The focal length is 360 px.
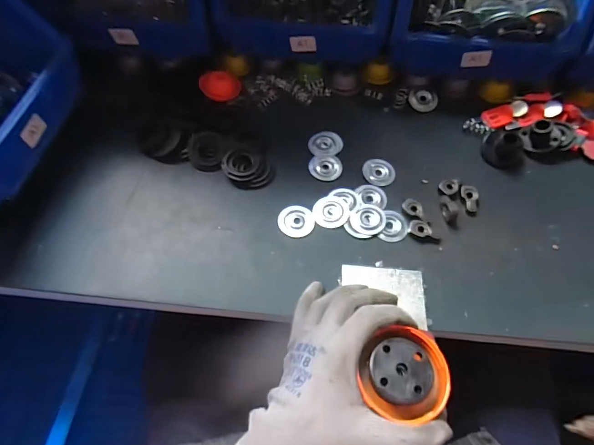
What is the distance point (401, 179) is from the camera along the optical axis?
0.39 m

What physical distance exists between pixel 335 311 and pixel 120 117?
322 millimetres

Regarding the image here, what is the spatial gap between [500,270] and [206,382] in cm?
34.0

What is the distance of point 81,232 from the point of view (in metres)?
0.35

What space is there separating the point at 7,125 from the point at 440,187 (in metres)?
0.41

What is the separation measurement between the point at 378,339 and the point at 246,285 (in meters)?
0.13

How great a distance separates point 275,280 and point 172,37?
0.30 metres

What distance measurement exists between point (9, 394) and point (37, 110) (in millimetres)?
857

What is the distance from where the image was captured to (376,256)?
0.35 m

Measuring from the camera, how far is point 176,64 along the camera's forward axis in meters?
0.46

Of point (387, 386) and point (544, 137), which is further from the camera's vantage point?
point (544, 137)

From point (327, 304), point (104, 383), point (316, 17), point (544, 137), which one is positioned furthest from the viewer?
point (104, 383)

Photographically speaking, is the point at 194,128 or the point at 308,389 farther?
the point at 194,128

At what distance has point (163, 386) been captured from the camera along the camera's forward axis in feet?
1.38

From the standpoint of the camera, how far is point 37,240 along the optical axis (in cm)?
33.8

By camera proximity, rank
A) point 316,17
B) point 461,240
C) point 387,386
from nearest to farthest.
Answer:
point 387,386 < point 461,240 < point 316,17

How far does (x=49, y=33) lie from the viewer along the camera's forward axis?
0.35 meters

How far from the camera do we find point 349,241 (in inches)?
13.91

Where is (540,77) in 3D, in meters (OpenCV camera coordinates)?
(0.286, -0.170, 0.423)

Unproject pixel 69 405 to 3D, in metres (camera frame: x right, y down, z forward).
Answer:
(-0.272, 0.219, 0.431)

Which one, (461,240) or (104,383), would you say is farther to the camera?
(104,383)

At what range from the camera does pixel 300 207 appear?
0.37m

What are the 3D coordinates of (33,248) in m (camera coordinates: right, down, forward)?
(-0.245, 0.024, 0.334)
